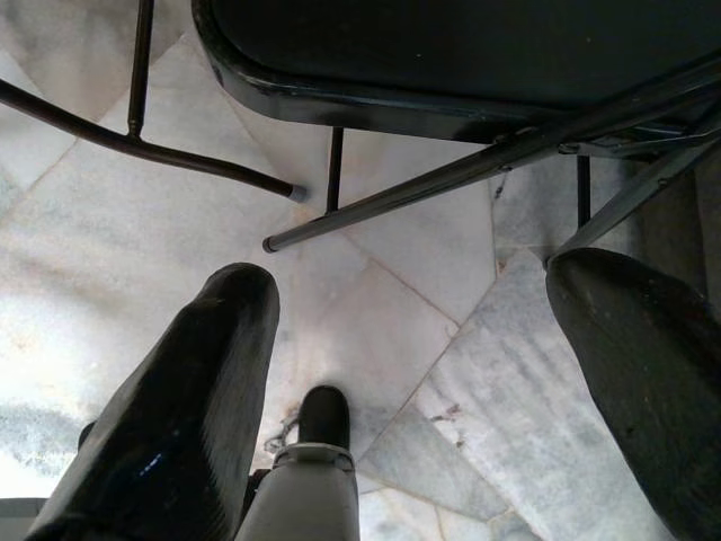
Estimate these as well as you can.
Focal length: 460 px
Guess how far the pale floor tiles at (101, 259) is from the lens. In mm, please.
661mm from the camera.
How much distance separates the camera from the spot at pixel (410, 92) in mm?
260mm, roughly.
depth of the spot at pixel (295, 76) relative to the spot at pixel (666, 442), how much more
In mm, please.
189mm farther.
Can you tell how far the spot at pixel (460, 432) is from the camera in mm?
I'd estimate 652mm.
Tell which is farther away: the spot at pixel (70, 275) or the spot at pixel (688, 339).
The spot at pixel (70, 275) sits farther back.
